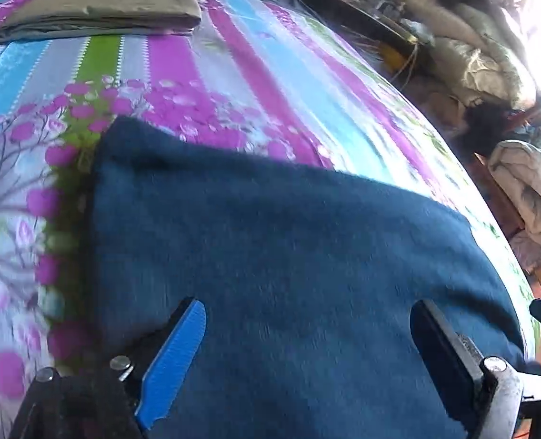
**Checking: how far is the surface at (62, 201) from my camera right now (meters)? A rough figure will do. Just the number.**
0.13

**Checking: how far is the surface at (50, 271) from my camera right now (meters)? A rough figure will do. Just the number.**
0.11

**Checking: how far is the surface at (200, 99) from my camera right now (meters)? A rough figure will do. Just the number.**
0.24

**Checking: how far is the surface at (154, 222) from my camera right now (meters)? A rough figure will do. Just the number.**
0.14

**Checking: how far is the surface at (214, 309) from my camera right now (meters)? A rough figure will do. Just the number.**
0.13

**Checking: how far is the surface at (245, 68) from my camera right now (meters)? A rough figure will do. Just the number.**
0.31

